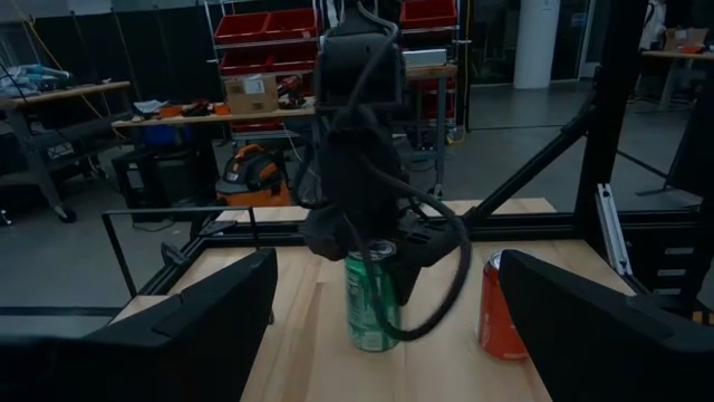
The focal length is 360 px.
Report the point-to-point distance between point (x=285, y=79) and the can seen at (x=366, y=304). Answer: 2.84 meters
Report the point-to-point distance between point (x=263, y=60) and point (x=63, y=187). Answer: 2.38 meters
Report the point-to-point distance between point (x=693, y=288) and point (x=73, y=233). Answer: 3.51 meters
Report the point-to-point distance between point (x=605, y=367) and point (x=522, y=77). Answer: 6.25 meters
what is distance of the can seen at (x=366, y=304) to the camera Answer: 0.39 meters
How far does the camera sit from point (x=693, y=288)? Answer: 0.67 meters
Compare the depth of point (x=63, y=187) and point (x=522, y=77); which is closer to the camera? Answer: point (x=63, y=187)
